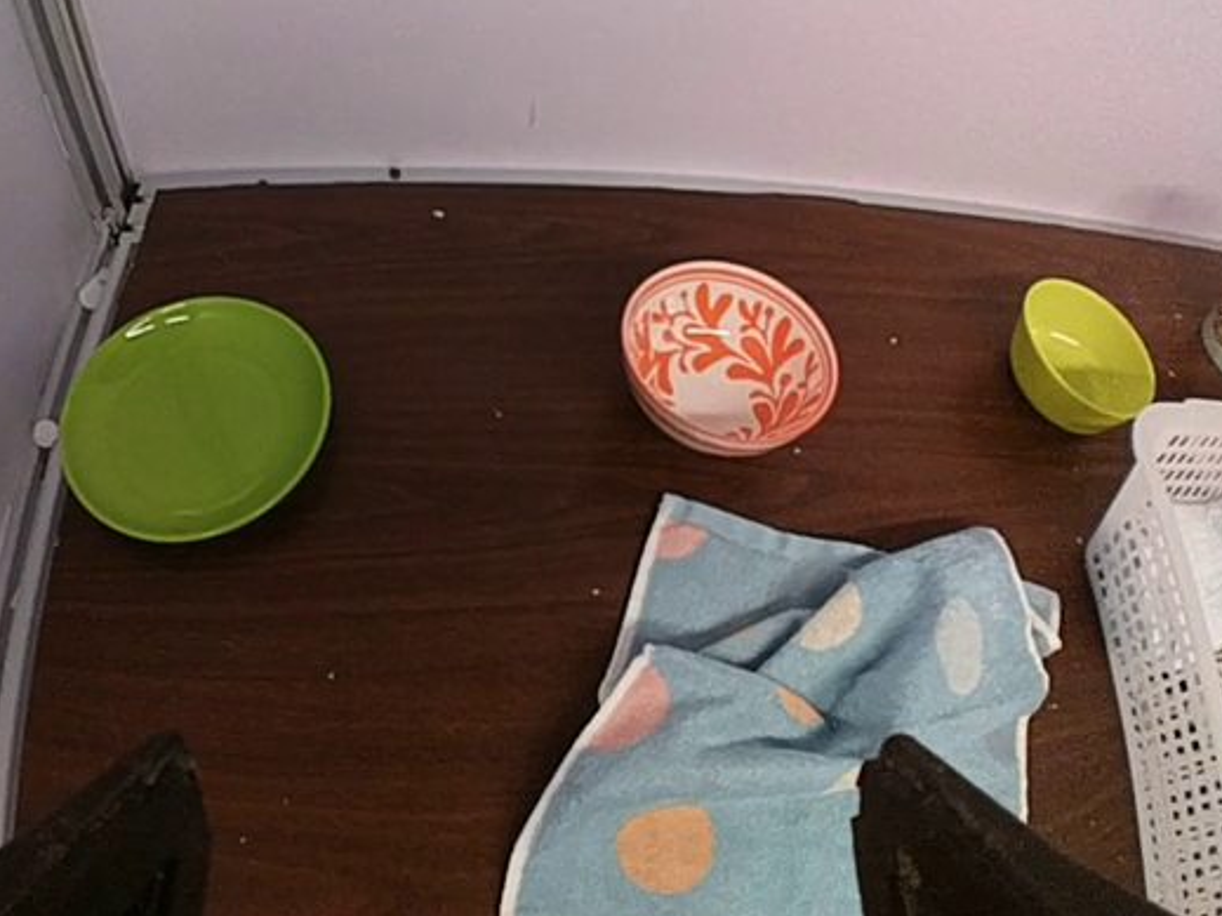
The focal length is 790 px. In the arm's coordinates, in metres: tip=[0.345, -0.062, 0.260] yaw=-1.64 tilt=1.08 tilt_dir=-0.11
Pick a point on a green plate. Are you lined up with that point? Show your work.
Green plate: pixel (191, 422)
Where the gripper would land if lowered straight down: (488, 869)
Error right in the picture ≈ -0.165 m
Error up in the picture ≈ 0.211 m
Picture right, in the arm's axes = (cos(yaw), sin(yaw)) = (cos(-1.64), sin(-1.64)) = (-0.069, -0.998)
Picture up, in the arm's axes = (-sin(yaw), cos(yaw)) = (0.998, -0.069)
Move = error right × picture right + error up × picture up = -0.165 × (-0.069, -0.998) + 0.211 × (0.998, -0.069) = (0.222, 0.150) m
Goal = tip + move = (0.345, -0.062) + (0.222, 0.150) = (0.567, 0.088) m
Distance to move = √(0.222² + 0.150²) = 0.268 m
Lined up (within 0.02 m)? 0.268 ≥ 0.02, so no
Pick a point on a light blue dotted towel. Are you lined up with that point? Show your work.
Light blue dotted towel: pixel (773, 653)
Where the gripper would land if lowered straight down: (488, 869)
Error right in the picture ≈ 0.127 m
Error up in the picture ≈ 0.092 m
Picture right, in the arm's axes = (cos(yaw), sin(yaw)) = (cos(-1.64), sin(-1.64)) = (-0.069, -0.998)
Picture up, in the arm's axes = (-sin(yaw), cos(yaw)) = (0.998, -0.069)
Move = error right × picture right + error up × picture up = 0.127 × (-0.069, -0.998) + 0.092 × (0.998, -0.069) = (0.083, -0.133) m
Goal = tip + move = (0.345, -0.062) + (0.083, -0.133) = (0.428, -0.195) m
Distance to move = √(0.083² + (-0.133)²) = 0.157 m
Lined up (within 0.02 m)? 0.157 ≥ 0.02, so no
